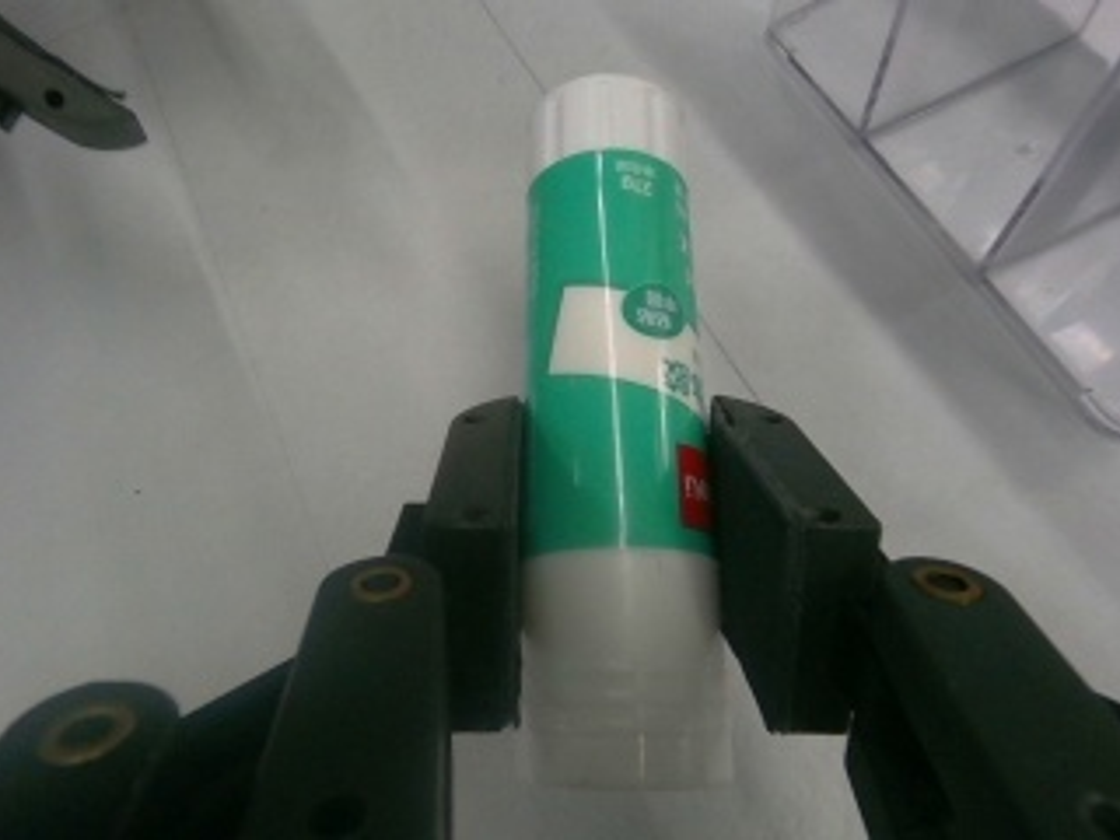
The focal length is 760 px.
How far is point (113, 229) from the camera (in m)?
0.19
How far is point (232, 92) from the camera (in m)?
0.20
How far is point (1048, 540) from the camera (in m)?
0.13
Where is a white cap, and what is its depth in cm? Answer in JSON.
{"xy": [607, 113], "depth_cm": 10.3}
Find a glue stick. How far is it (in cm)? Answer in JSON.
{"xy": [624, 652], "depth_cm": 7.7}
